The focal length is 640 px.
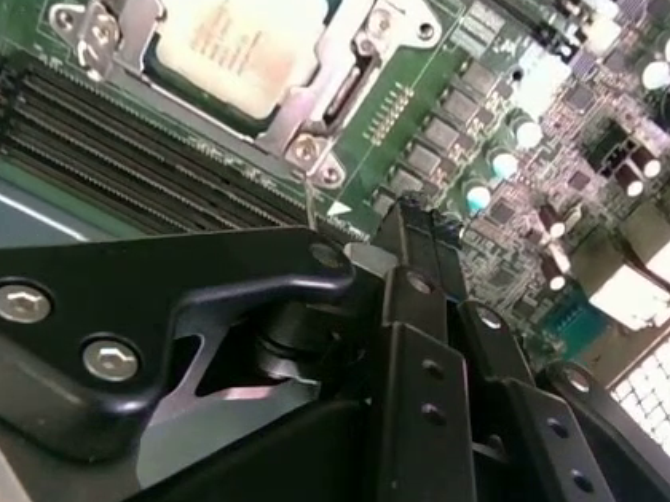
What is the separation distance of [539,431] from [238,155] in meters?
0.156

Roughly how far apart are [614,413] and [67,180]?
18.9cm

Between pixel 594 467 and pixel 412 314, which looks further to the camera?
pixel 412 314

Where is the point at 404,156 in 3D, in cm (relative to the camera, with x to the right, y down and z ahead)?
(2.3, -3.1, 21.3)

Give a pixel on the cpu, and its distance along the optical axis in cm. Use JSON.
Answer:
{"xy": [240, 15], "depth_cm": 18.7}

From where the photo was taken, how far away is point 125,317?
0.079m

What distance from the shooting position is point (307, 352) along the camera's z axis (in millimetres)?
110

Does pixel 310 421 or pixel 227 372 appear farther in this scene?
pixel 227 372

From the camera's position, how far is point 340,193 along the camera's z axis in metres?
0.222

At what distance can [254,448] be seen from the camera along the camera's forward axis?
0.073 meters

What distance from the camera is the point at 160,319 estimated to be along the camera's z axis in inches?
3.20

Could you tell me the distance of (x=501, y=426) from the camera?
0.093 metres

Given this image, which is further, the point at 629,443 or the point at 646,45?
the point at 646,45

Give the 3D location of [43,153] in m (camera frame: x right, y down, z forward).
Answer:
(-0.098, -0.033, 0.219)

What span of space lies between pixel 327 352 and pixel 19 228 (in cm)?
15.2

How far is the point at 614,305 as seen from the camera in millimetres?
204

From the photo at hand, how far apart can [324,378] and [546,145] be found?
0.133 meters

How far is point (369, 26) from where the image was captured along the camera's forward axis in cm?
18.9
